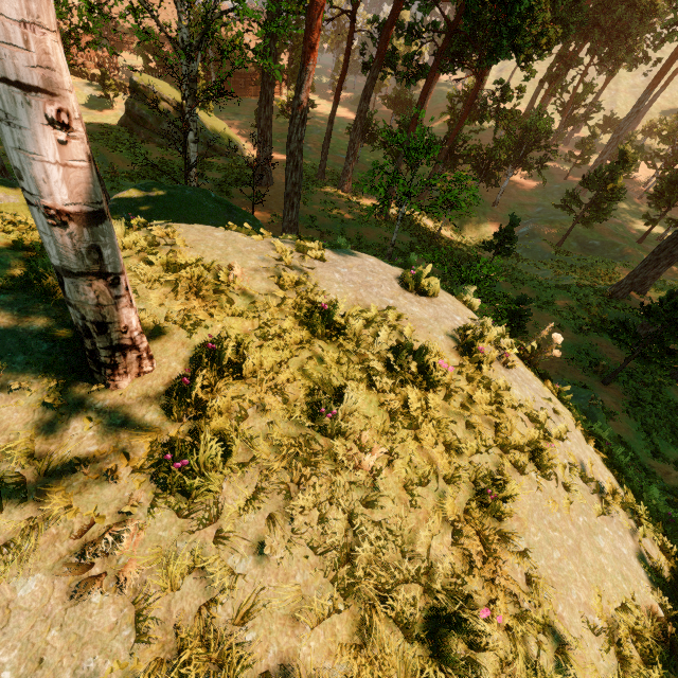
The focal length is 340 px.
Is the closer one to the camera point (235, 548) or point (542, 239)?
point (235, 548)

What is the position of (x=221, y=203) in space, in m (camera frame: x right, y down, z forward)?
(-3.11, -3.59, 9.02)

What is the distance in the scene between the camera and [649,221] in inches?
1214

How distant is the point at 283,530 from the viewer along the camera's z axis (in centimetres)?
262

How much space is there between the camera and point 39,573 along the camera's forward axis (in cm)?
215

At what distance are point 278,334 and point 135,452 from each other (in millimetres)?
1824

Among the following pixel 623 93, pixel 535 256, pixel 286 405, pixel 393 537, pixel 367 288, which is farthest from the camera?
pixel 623 93

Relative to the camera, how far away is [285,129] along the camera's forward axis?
42219mm

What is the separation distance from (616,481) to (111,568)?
6315mm

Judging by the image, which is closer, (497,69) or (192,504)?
(192,504)

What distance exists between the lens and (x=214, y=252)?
15.9 ft

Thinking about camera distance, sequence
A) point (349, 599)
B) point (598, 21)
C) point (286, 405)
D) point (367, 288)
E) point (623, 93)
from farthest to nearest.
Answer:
point (623, 93)
point (598, 21)
point (367, 288)
point (286, 405)
point (349, 599)

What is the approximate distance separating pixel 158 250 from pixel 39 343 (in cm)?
187

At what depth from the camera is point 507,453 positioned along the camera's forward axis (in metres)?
3.88

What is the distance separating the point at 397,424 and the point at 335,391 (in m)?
0.74

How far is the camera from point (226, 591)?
2.32 metres

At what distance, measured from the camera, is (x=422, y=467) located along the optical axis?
11.0 feet

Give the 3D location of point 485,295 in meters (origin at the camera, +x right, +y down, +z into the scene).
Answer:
(9.10, -2.73, 21.02)

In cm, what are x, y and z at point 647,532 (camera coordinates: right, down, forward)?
(396, 248, 434)

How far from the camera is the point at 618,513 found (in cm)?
411

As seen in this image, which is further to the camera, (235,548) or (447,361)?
(447,361)

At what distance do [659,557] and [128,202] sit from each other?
1120 centimetres

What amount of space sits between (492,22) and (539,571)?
28.5m
